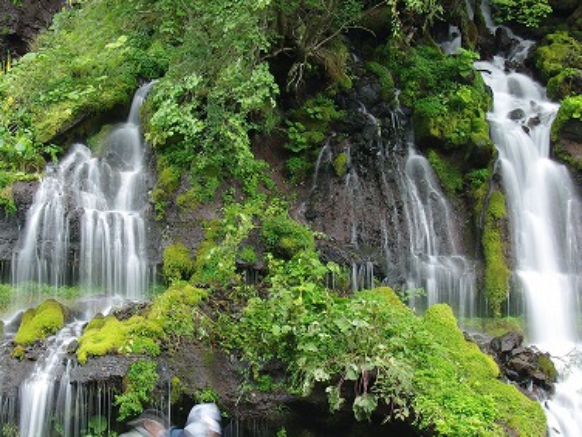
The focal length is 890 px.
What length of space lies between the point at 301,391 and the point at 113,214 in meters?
4.17

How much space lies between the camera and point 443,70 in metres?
15.6

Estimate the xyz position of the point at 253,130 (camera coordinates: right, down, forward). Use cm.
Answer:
(-59, -135, 1373)

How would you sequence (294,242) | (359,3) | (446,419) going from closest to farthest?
(446,419) < (294,242) < (359,3)

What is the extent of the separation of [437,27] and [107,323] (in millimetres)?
10982

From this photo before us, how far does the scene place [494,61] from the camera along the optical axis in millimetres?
18662

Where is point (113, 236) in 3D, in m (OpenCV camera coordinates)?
(-2.46, 0.25, 12.21)

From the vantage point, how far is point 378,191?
13.9 metres

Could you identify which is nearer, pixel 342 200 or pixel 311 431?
pixel 311 431

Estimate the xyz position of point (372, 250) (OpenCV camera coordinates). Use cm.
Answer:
(121, 48, 1336)

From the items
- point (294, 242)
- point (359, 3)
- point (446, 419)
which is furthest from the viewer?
point (359, 3)

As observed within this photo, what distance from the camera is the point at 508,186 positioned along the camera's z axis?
14519 millimetres

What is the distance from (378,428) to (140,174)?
5453 millimetres

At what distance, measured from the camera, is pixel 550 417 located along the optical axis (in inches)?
418

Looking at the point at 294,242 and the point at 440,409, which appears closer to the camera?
the point at 440,409

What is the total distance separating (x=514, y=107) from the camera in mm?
16767

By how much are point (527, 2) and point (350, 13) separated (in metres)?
5.73

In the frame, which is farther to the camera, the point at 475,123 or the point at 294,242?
the point at 475,123

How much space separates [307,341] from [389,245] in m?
3.91

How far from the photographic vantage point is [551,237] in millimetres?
14033

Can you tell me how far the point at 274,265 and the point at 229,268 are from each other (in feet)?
2.04

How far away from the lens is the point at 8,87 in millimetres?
14303

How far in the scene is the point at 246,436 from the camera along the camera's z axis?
9871mm
